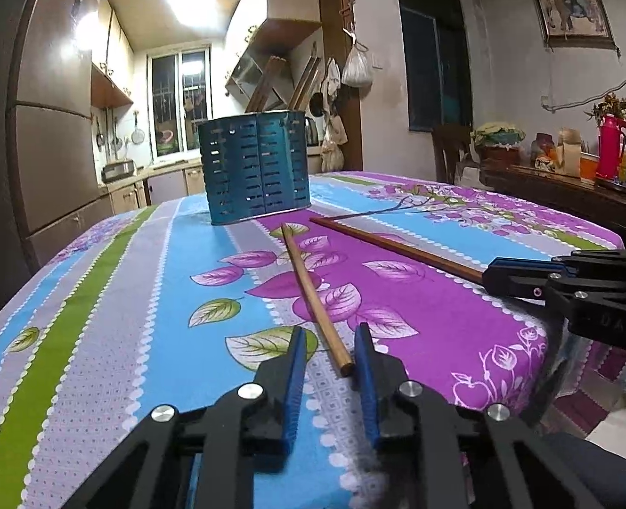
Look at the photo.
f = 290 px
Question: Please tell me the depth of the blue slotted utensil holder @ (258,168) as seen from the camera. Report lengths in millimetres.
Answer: 358 millimetres

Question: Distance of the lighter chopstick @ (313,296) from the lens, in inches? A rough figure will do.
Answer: 6 inches

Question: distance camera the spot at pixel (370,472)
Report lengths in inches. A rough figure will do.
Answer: 3 inches

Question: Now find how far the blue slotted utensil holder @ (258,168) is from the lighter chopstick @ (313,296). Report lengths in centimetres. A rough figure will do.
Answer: 25 centimetres

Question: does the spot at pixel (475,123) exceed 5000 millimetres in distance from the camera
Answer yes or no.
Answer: No

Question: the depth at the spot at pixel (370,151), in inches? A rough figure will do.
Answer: 59 inches

